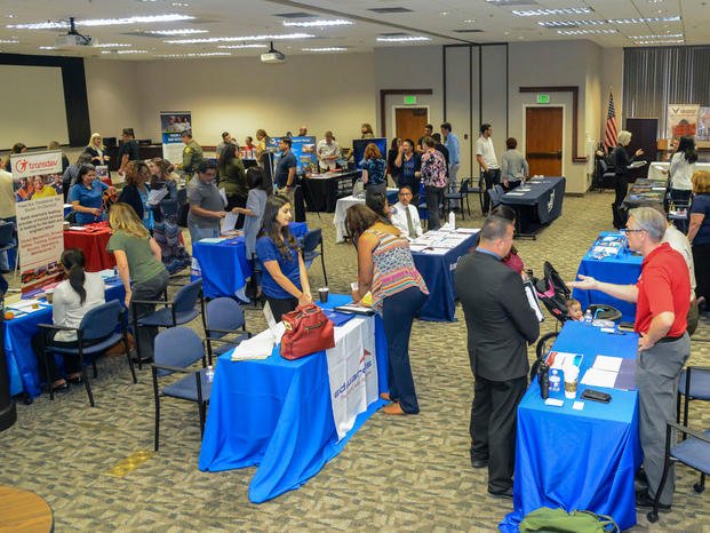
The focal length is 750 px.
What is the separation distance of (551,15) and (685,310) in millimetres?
8114

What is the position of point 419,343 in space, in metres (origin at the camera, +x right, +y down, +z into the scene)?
(0.59, 0.71, 6.89)

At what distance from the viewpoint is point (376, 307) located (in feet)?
16.5

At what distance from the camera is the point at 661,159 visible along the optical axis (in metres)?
18.7

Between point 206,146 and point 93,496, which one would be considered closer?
point 93,496

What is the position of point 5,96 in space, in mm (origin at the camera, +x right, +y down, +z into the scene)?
(-8248, -4003, 17750)

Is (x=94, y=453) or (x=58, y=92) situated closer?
(x=94, y=453)

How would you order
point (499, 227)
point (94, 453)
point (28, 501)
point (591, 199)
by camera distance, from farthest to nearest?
1. point (591, 199)
2. point (94, 453)
3. point (499, 227)
4. point (28, 501)

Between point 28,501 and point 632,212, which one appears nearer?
point 28,501

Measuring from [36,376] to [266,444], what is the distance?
2.38 metres

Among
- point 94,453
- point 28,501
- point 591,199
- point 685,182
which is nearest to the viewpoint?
point 28,501

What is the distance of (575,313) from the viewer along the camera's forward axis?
4918 millimetres

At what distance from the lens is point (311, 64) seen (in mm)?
19562

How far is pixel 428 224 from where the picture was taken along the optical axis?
11.9m

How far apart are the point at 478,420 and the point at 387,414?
116cm

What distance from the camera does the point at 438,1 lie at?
884cm

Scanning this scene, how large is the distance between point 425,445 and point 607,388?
4.76ft

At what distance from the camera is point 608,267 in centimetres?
681

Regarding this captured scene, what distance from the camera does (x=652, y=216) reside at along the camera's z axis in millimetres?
3793

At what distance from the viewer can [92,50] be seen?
16031mm

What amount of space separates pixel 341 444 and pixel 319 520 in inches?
33.4

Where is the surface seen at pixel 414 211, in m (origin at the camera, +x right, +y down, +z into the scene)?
(0.67, -0.62, 8.43)

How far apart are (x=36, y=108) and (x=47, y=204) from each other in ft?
41.9
